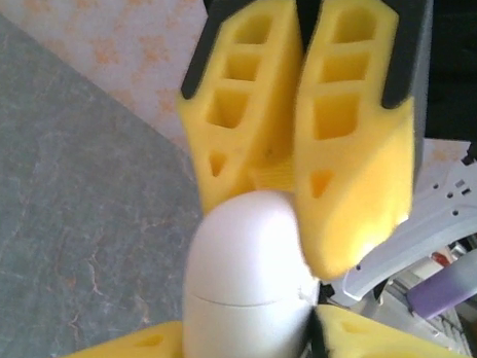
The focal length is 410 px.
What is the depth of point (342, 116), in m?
0.089
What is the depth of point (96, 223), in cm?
49.5
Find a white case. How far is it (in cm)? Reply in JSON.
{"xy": [248, 282], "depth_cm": 6.9}
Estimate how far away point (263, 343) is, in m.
0.071
